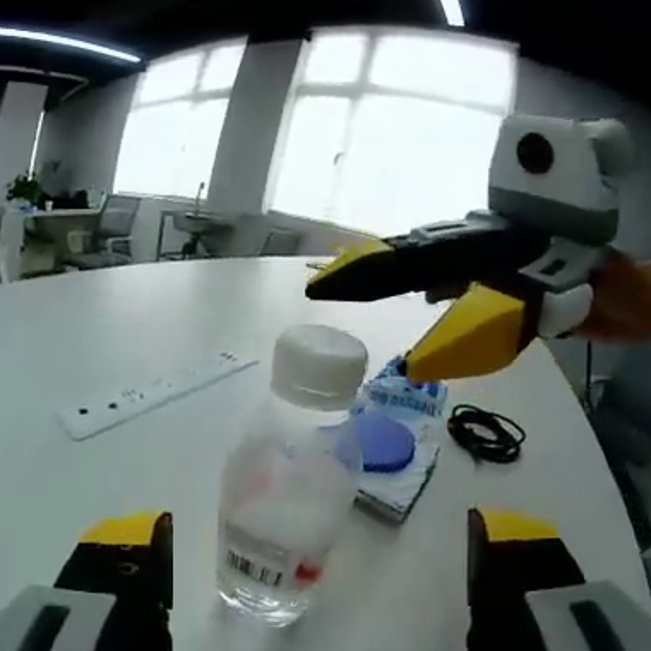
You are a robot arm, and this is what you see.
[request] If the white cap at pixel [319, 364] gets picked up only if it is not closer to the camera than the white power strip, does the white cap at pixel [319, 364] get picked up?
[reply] No
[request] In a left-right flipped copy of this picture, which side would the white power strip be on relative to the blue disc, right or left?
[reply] Right
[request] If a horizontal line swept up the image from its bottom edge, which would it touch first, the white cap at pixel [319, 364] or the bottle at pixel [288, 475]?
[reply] The bottle
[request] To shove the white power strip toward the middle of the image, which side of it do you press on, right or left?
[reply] Left
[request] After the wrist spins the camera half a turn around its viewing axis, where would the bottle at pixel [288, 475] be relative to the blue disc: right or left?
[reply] Right
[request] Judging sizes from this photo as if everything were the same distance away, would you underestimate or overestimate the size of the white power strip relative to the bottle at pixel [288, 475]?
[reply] Underestimate
